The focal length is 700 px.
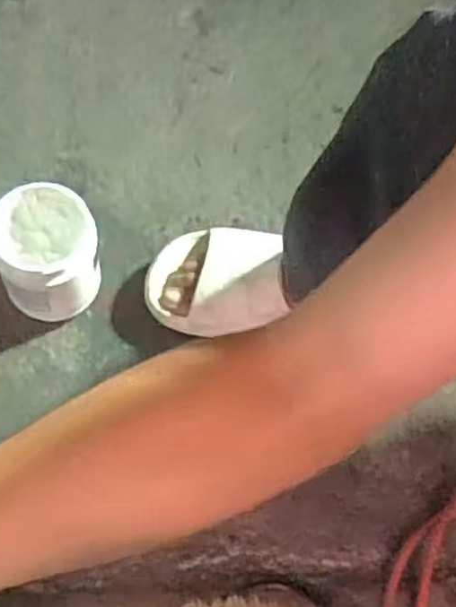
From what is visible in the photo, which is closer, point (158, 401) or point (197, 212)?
point (158, 401)

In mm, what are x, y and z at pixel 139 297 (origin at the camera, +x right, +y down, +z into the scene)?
(-97, -6, 762)

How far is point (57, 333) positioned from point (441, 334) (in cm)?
52.0

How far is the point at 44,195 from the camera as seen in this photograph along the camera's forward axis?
0.66 m

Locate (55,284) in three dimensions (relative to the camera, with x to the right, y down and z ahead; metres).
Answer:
(-0.160, -0.017, 0.643)

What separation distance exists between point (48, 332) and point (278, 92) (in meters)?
0.41

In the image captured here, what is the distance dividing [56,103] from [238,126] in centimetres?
21.7

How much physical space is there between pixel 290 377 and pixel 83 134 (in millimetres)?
588

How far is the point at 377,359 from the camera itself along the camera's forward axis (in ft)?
1.00

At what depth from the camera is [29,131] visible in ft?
2.67

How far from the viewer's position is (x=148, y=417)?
1.021ft

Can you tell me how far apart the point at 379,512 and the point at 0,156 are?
571 millimetres

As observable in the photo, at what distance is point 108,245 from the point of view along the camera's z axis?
2.575 ft

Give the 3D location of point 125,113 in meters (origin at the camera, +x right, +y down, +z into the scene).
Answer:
(-0.122, -0.224, 0.833)

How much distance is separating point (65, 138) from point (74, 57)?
10.0 centimetres

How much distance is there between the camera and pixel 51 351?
0.73m

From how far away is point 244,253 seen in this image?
0.76 meters

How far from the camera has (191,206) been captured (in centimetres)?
81.8

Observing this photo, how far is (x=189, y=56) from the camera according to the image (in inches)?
34.12
